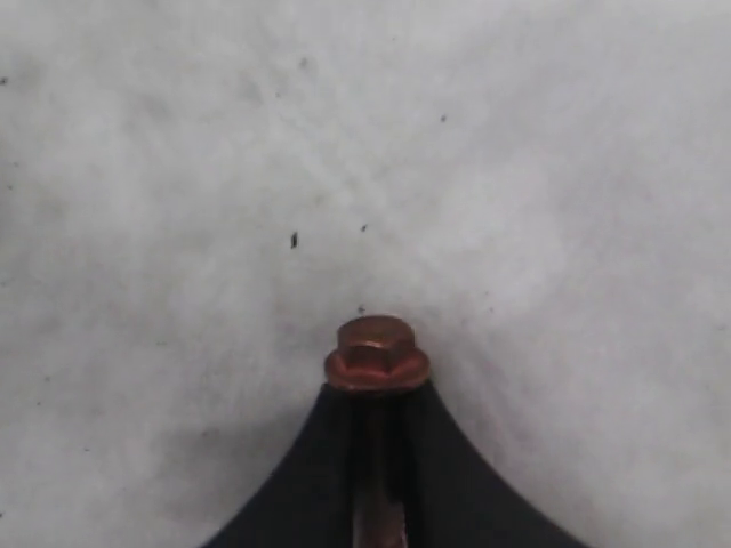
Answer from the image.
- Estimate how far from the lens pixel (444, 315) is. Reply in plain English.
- Looks like 4.4 in.
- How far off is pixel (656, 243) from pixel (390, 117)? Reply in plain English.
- Estimated: 2.3 in.
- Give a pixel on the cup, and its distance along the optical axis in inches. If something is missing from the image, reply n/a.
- n/a
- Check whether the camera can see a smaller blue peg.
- nope
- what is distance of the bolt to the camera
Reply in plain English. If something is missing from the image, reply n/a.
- That's 3.9 in.
